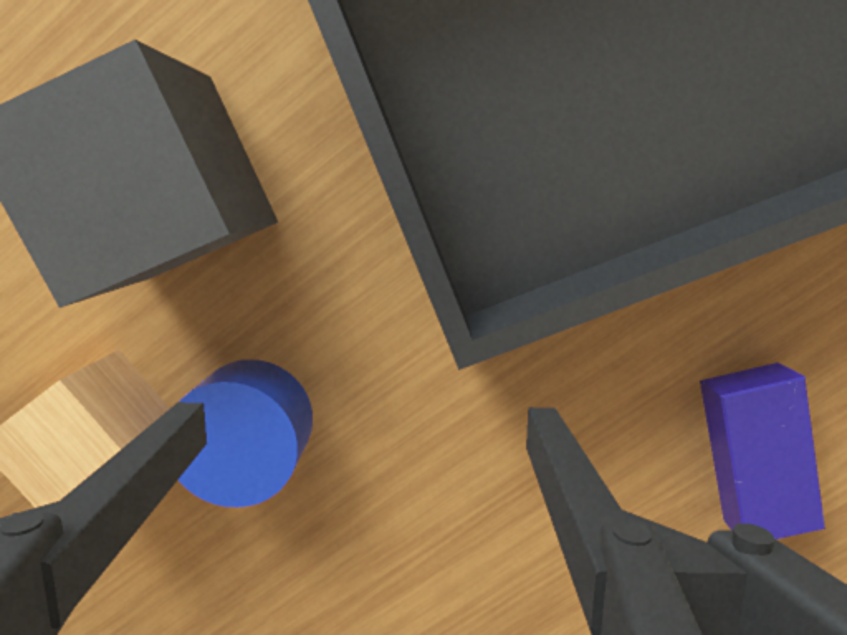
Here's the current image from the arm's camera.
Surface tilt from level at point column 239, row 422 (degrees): 0°
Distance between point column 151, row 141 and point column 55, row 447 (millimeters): 100 millimetres
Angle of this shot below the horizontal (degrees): 78°
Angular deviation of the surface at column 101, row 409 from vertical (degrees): 0°
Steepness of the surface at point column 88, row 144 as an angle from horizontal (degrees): 0°
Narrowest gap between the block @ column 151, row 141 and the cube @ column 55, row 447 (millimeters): 28 millimetres
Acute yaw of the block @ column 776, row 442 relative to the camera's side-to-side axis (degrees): 76°
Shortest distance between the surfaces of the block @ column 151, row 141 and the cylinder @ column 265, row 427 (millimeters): 37 millimetres
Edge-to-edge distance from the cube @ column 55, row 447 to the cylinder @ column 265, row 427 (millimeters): 5 millimetres
